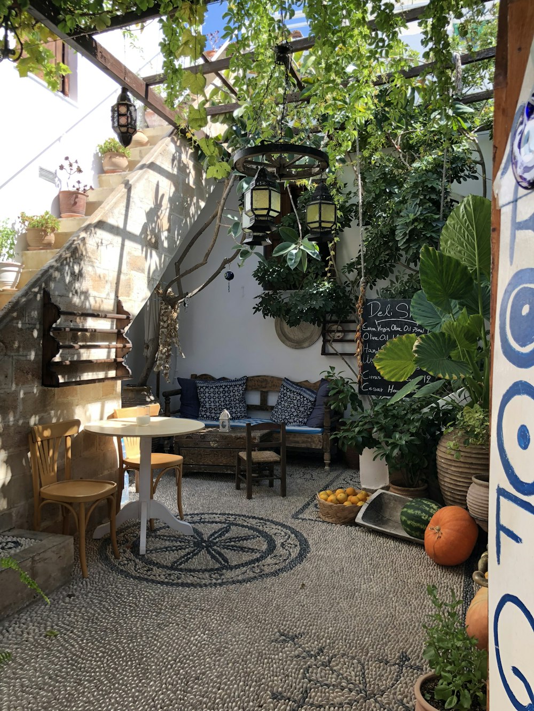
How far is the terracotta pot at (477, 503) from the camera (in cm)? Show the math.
Endpoints: (485, 475), (484, 531)
Physical size ≈ 35.8 cm
Size in the image = √((485 − 484)² + (531 − 475)²) = 56 px
Focal length ≈ 550 px
Depth = focal length × physical size / size in the image = 550 × 35.8 / 56 = 351.6 cm
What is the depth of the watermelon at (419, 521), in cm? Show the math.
Endpoints: (427, 498), (407, 534)
Physical size ≈ 29.5 cm
Size in the image = √((427 − 407)² + (534 − 498)²) = 41 px
Depth = focal length × physical size / size in the image = 550 × 29.5 / 41 = 395.7 cm
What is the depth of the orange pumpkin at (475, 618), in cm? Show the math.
Endpoints: (480, 587), (480, 649)
Physical size ≈ 26.7 cm
Size in the image = 649 − 587 = 62 px
Depth = focal length × physical size / size in the image = 550 × 26.7 / 62 = 236.9 cm
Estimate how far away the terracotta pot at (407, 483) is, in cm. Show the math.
Endpoints: (389, 478), (427, 489)
Physical size ≈ 32.1 cm
Size in the image = √((427 − 389)² + (489 − 478)²) = 40 px
Depth = focal length × physical size / size in the image = 550 × 32.1 / 40 = 441.4 cm
